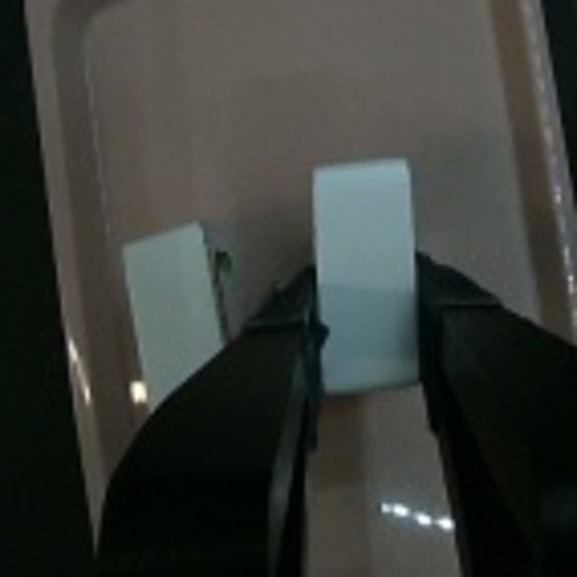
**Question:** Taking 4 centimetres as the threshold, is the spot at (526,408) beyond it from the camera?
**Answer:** Yep.

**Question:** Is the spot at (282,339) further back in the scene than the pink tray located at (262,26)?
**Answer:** Nope.

